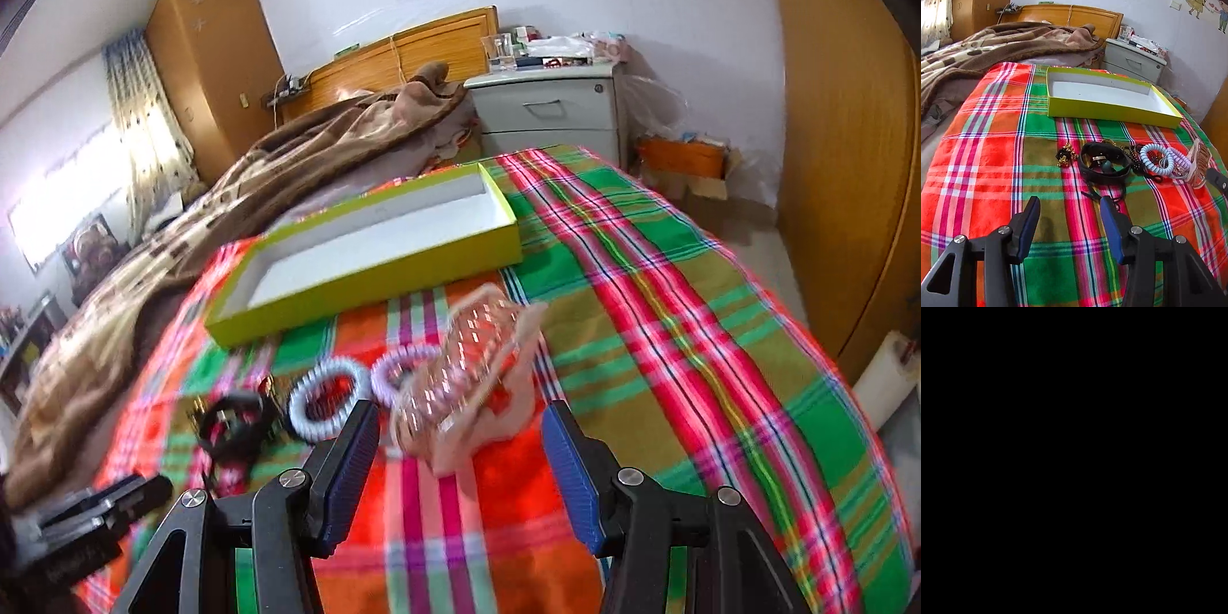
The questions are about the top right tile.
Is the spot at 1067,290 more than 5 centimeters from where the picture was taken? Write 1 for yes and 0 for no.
1
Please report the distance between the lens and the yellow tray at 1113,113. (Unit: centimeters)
24.1
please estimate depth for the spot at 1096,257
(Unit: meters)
0.116
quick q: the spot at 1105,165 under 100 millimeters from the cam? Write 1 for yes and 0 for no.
0
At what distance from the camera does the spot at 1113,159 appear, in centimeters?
19.4
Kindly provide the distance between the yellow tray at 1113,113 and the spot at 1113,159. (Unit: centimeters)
8.7
